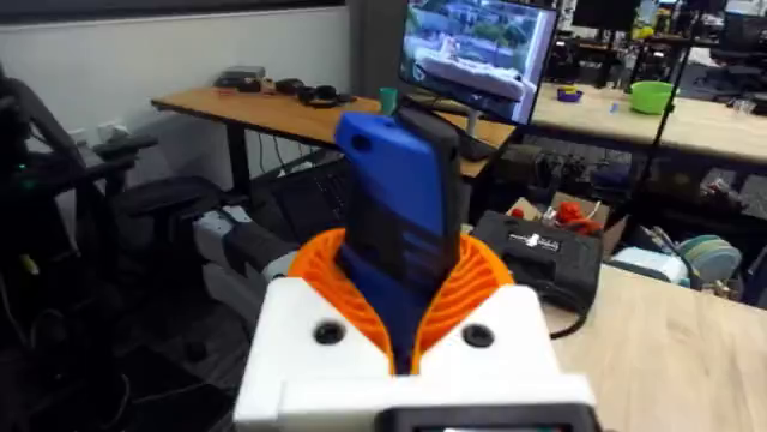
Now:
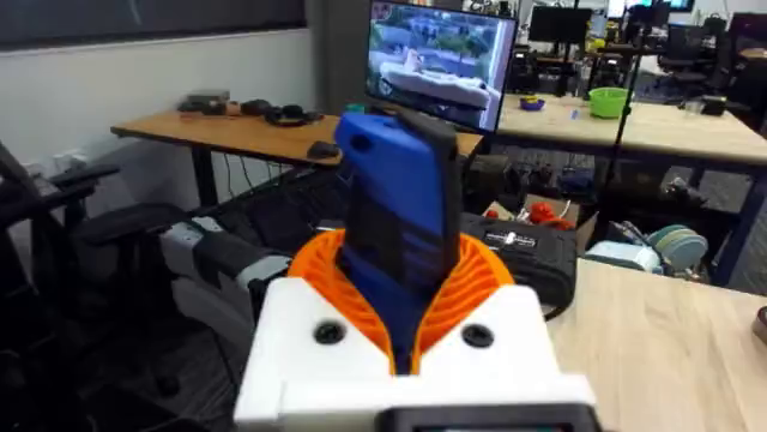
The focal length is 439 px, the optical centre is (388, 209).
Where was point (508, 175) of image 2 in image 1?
[540, 167]
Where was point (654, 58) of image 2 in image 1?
[706, 50]
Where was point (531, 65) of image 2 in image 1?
[572, 53]
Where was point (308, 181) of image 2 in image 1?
[335, 167]
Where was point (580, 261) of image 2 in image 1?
[604, 267]
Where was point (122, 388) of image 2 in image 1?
[153, 350]
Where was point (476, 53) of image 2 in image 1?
[513, 43]
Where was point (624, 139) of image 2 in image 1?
[664, 139]
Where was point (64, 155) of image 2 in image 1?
[106, 125]
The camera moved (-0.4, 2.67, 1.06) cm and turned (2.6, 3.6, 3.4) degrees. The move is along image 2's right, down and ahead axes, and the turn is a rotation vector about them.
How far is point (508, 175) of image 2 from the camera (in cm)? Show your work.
Same point in image 1: (540, 167)
Lens distortion: small
Without the rotation = (540, 167) rotated by (-2.6, -3.6, -3.4) degrees = (507, 180)
Parallax in y = 180 − 175 = 5 px, too small to triangulate
Depth ≈ 298.8 cm
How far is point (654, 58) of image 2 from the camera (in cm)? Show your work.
Same point in image 1: (706, 50)
Lens distortion: small
Without the rotation = (706, 50) rotated by (-2.6, -3.6, -3.4) degrees = (653, 61)
Parallax in y = 61 − 58 = 3 px, too small to triangulate
Depth ≈ 614.9 cm
